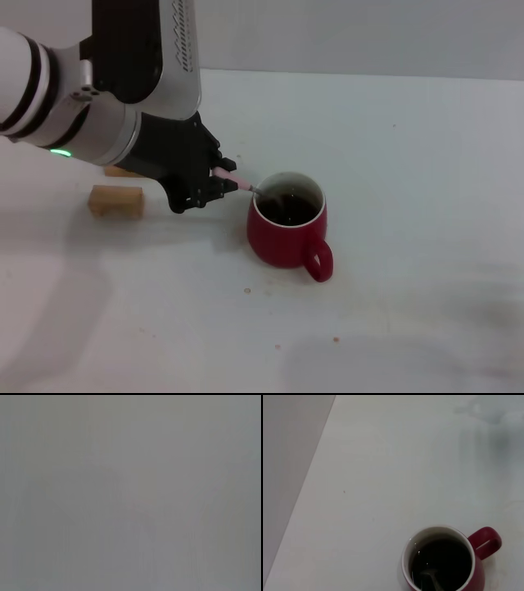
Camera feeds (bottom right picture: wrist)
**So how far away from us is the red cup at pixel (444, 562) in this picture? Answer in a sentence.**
The distance between the lens and the red cup at pixel (444, 562) is 12.6 in.

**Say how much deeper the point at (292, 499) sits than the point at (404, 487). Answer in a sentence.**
The front-to-back separation from the point at (404, 487) back to the point at (292, 499) is 2.7 in.

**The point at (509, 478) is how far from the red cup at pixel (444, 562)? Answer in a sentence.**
The red cup at pixel (444, 562) and the point at (509, 478) sit about 6.6 in from each other.

